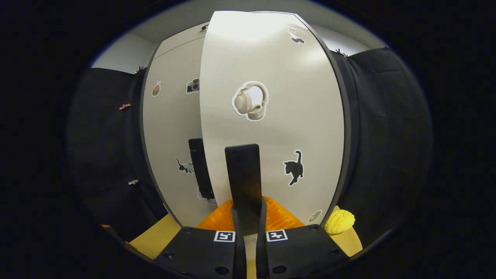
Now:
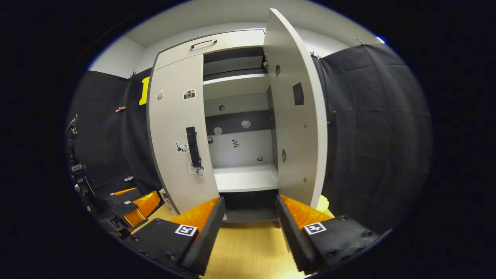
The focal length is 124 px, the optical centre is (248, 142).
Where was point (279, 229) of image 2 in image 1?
hidden
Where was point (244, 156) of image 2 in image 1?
hidden
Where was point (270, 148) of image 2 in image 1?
hidden
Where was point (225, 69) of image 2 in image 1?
hidden
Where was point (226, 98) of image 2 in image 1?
hidden
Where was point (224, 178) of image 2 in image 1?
hidden
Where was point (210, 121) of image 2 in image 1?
hidden
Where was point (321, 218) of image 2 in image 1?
on the gripper
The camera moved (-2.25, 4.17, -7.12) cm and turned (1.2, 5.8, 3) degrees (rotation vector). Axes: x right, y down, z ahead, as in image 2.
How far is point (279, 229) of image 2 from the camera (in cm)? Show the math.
Match in image 1: hidden, so can't triangulate
Estimated depth ≈ 44.3 cm
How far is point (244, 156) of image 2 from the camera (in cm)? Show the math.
Match in image 1: hidden, so can't triangulate
Estimated depth ≈ 67.2 cm
